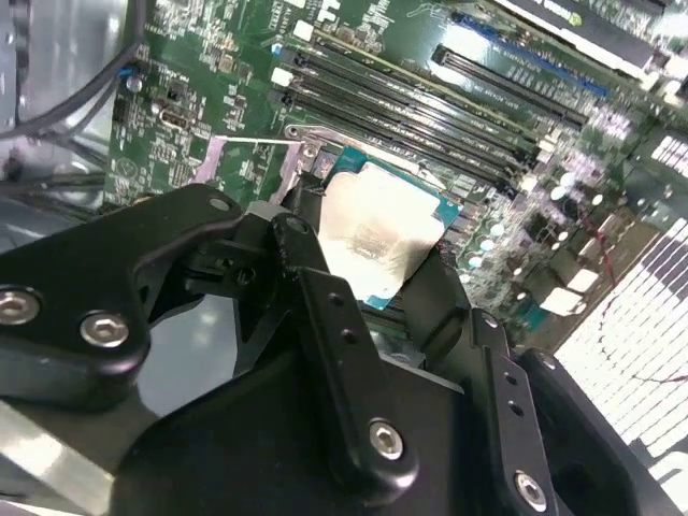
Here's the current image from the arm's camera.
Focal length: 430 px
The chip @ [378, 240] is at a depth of 6 inches.
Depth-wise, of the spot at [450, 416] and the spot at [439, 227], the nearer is the spot at [450, 416].
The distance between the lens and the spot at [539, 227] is 11 inches.
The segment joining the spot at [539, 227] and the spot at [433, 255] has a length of 6 inches.
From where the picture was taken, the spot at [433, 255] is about 6 inches away.
